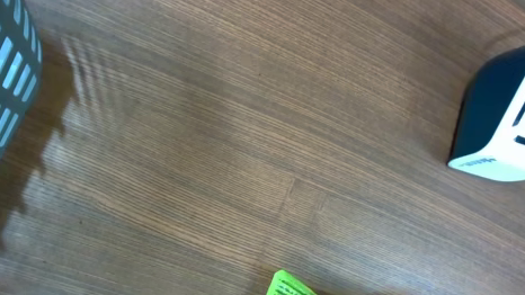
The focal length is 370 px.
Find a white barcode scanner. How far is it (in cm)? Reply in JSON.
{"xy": [519, 128], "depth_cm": 32.3}
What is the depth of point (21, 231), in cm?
31.1
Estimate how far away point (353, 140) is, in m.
0.367
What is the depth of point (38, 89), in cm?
30.9
